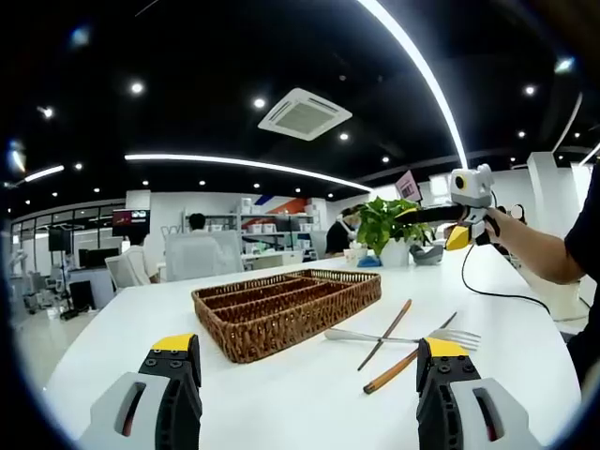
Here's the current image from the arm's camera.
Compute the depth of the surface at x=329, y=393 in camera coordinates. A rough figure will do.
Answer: In camera coordinates, the surface at x=329, y=393 has a depth of 6 in.
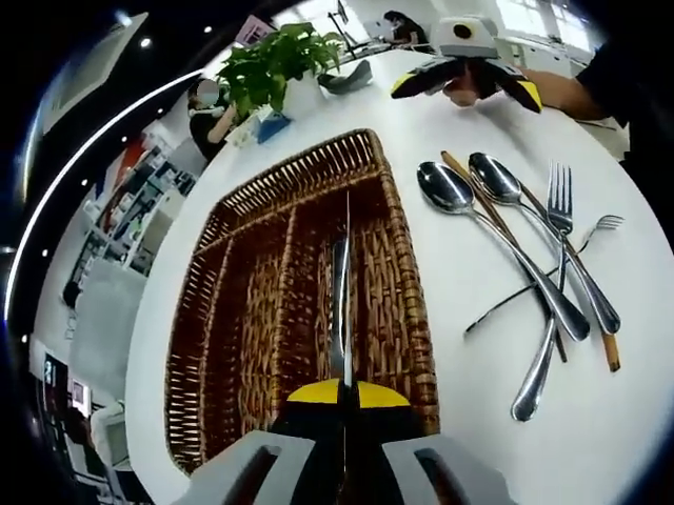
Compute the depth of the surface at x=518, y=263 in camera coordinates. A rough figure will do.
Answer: In camera coordinates, the surface at x=518, y=263 has a depth of 5 in.
